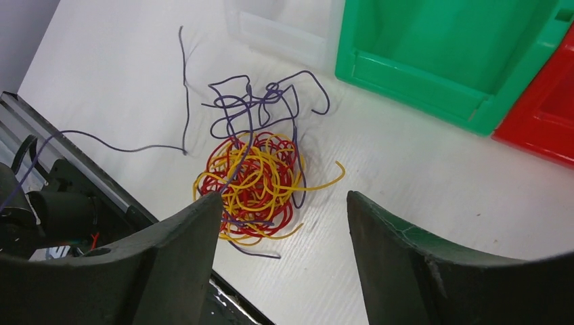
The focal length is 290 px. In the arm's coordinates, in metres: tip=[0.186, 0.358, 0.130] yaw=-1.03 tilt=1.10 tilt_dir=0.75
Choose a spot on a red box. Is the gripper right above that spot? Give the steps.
Red box: pixel (535, 128)
Going straight down, the gripper lands at: (334, 204)
Error right in the picture: about 0.133 m
Error up in the picture: about 0.041 m
Picture right, in the arm's axes = (cos(yaw), sin(yaw)) = (cos(-1.03), sin(-1.03)) = (0.515, -0.857)
Picture up, in the arm's axes = (-sin(yaw), cos(yaw)) = (0.857, 0.515)
Move = error right * picture right + error up * picture up = 0.133 * (0.515, -0.857) + 0.041 * (0.857, 0.515) = (0.104, -0.093) m
Target = tip + move = (0.186, 0.358) + (0.104, -0.093) = (0.290, 0.265) m
Distance to move = sqrt(0.104^2 + (-0.093)^2) = 0.140 m
Lined up (within 0.02 m)? 0.140 >= 0.02, so no
